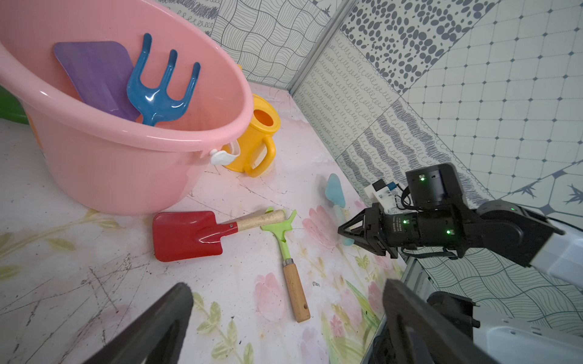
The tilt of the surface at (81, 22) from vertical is 4°.
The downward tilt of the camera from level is 37°.
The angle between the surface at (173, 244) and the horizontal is 10°.
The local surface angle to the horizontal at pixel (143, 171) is 81°.
